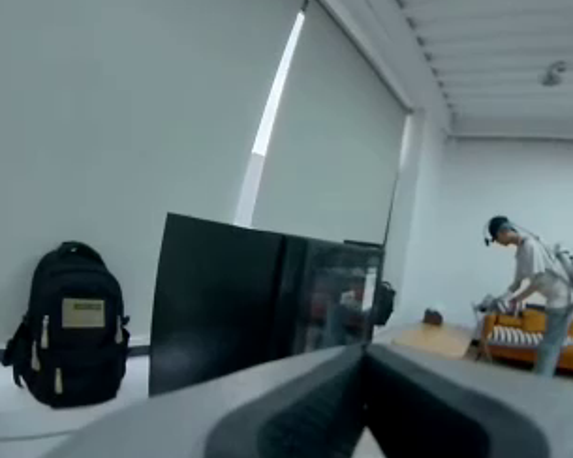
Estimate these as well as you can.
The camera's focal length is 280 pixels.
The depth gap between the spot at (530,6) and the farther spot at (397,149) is 5.3 feet.
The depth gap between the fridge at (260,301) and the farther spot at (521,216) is 8.0 feet.
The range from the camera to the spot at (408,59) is 7.6 feet.
